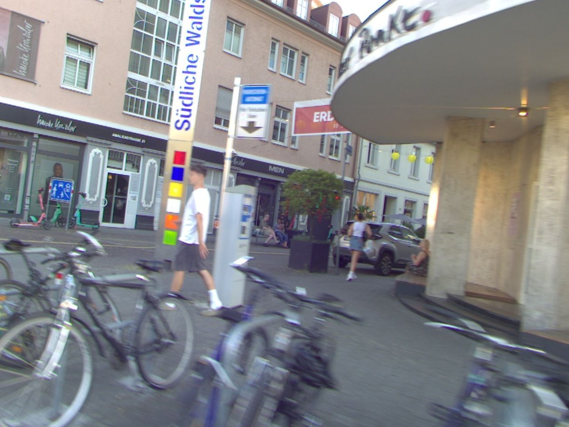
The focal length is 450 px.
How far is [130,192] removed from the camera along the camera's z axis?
1777 centimetres

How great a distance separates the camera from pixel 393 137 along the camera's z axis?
11659 millimetres

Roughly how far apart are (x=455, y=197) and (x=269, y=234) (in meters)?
11.4

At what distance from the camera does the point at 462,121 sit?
8.96m

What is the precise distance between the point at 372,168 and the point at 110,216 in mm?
17204

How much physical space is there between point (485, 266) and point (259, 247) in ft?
31.5

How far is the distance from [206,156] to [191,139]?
465 inches

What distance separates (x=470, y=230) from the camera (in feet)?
29.3

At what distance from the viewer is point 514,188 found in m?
10.2

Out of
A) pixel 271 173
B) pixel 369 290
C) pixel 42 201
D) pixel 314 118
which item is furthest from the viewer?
pixel 271 173

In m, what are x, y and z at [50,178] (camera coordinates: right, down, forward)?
(-8.62, -1.25, 15.56)

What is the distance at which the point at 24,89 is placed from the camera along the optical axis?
14443mm

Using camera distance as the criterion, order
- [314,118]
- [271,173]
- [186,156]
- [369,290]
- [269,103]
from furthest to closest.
1. [271,173]
2. [314,118]
3. [369,290]
4. [186,156]
5. [269,103]

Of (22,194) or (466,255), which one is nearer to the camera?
(466,255)

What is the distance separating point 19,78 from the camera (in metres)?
14.2

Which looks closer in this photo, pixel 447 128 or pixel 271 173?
pixel 447 128

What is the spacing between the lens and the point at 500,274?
414 inches

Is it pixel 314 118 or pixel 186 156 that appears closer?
pixel 186 156

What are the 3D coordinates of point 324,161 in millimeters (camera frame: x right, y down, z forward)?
(2215, -2871, 26188)

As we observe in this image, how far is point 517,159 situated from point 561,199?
4157 mm

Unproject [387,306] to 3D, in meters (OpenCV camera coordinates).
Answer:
(1.78, 1.59, 8.30)

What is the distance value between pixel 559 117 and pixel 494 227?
4711mm

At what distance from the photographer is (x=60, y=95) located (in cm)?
1531
